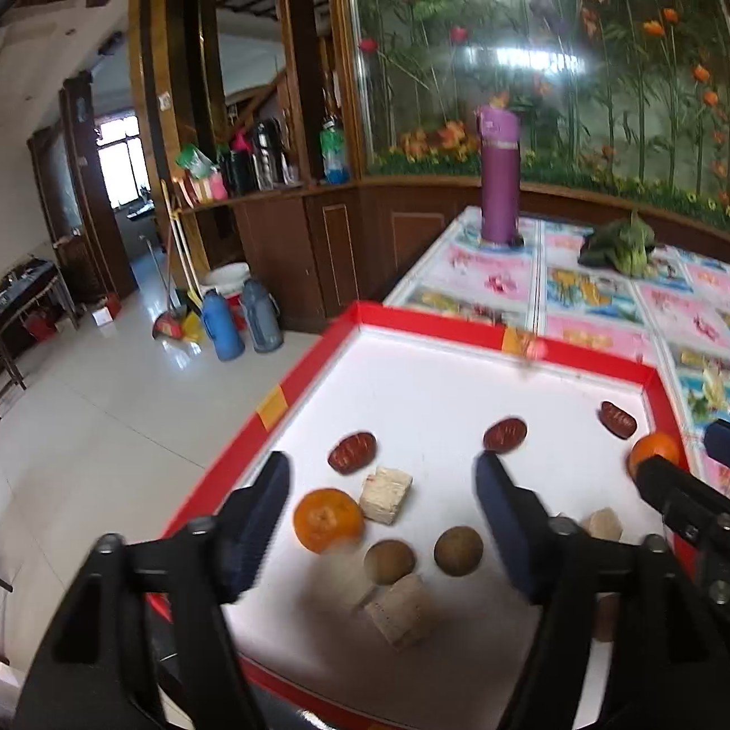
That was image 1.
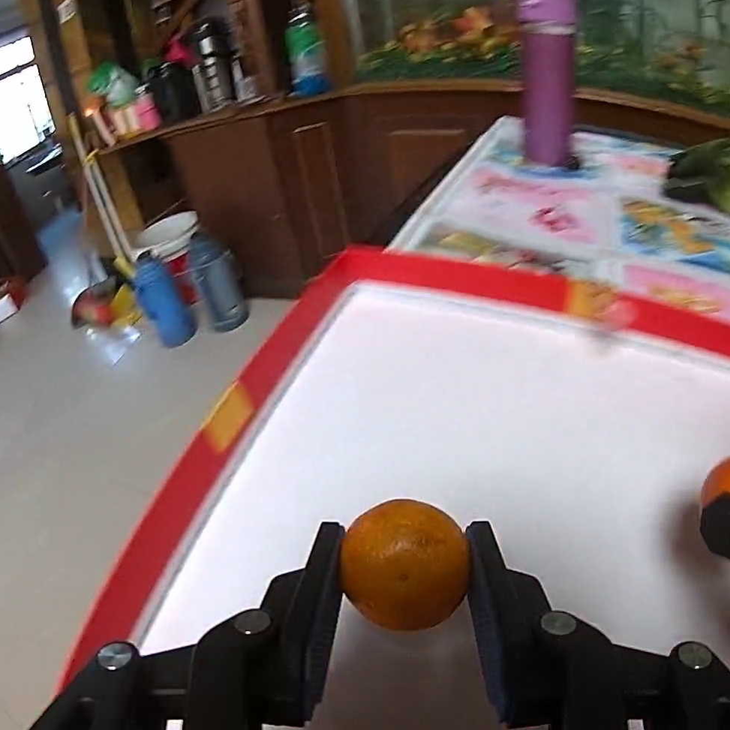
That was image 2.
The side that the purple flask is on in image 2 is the right.
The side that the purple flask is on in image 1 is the right.
